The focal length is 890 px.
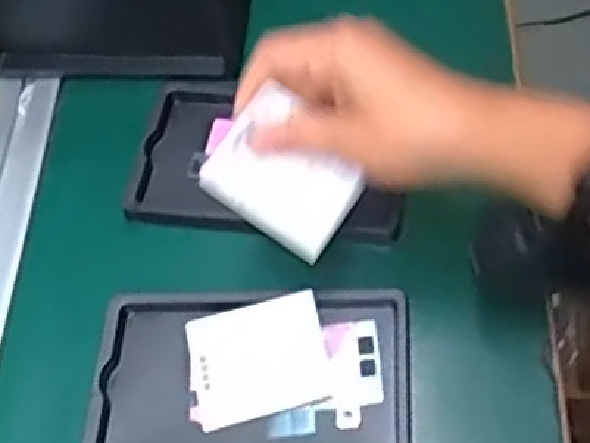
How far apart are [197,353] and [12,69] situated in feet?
0.77

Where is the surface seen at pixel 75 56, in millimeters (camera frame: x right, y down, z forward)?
(-137, -107, 584)

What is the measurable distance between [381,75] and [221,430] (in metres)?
0.20

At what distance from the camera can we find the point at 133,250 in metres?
0.54

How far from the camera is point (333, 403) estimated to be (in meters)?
0.47

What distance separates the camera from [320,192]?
0.45 metres

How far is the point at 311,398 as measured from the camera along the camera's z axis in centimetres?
47.8

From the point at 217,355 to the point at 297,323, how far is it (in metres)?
0.04

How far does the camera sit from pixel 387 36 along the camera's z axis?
418mm

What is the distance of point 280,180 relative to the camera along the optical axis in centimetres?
44.7

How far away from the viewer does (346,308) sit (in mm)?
493

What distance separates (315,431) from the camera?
0.47 m

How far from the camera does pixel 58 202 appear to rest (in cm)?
55.5

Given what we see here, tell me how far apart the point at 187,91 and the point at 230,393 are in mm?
193

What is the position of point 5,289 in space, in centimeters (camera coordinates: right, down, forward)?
(-15.7, 3.5, 53.3)

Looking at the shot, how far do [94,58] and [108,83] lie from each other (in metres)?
0.02

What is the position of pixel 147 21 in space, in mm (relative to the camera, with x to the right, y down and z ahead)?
(-88, -123, 549)

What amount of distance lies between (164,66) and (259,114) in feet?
0.52
